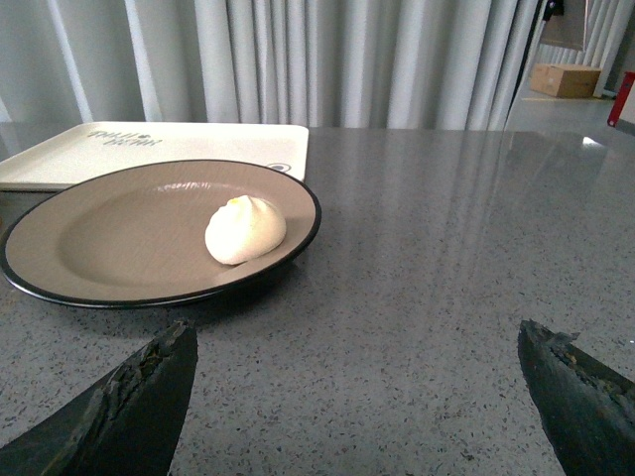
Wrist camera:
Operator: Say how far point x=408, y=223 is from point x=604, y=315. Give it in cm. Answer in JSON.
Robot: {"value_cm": 17.9}
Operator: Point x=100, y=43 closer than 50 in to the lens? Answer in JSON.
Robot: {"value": true}
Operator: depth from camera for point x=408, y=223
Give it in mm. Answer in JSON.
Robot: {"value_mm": 398}
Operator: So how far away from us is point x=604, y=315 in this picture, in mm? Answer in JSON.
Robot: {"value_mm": 282}
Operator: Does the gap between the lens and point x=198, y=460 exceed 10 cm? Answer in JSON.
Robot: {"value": true}
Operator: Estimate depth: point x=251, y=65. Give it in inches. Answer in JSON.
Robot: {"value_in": 26.1}
